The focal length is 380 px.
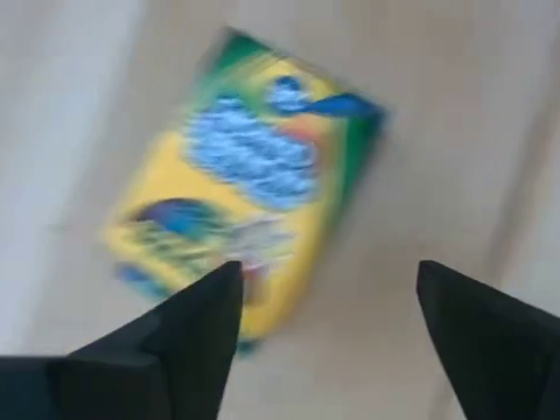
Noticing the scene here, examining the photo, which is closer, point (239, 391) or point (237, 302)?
point (237, 302)

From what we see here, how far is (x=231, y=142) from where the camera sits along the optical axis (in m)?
0.138

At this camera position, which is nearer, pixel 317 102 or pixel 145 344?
pixel 145 344

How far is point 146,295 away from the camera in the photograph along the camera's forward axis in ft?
0.564

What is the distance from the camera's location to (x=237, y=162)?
0.449ft

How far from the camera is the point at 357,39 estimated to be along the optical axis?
0.164m

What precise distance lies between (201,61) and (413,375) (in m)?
0.165

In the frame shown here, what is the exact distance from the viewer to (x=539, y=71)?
0.149m

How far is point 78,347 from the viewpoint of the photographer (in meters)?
0.176

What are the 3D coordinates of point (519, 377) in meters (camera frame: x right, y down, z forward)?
(0.042, 0.029, 0.063)

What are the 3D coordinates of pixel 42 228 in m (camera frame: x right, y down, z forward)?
(-0.113, 0.009, 0.184)

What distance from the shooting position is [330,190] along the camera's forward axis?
0.133 meters

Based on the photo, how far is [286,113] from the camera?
0.445ft

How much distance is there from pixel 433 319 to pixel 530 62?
123 mm

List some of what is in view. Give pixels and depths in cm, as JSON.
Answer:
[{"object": "box", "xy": [250, 175], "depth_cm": 13.6}]

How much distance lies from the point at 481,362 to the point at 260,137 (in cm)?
9.7

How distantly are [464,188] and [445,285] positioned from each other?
0.257 feet

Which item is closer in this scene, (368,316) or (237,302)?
(237,302)
